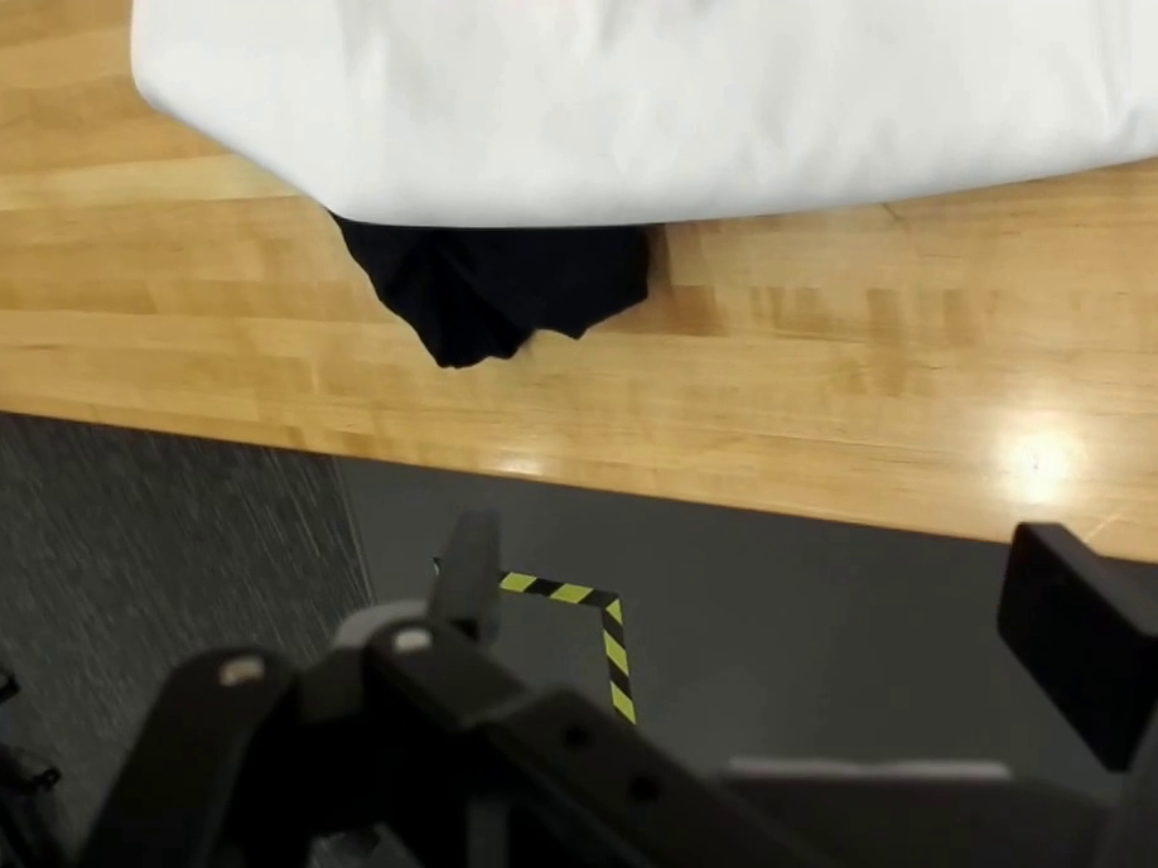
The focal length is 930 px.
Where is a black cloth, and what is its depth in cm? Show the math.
Location: (510, 292)
Opposite edges: (374, 290), (643, 301)
Size in pixels = √((643 − 374)² + (301 − 290)²) = 269 px
True size ≈ 13.5 cm
Distance from the camera = focal length × true size / size in pixels = 930 × 13.5 / 269 = 46.7 cm
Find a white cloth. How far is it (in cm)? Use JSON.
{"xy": [662, 112], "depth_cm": 36.8}
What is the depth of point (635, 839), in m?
0.08
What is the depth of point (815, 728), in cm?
175.0
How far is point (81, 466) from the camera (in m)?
2.62
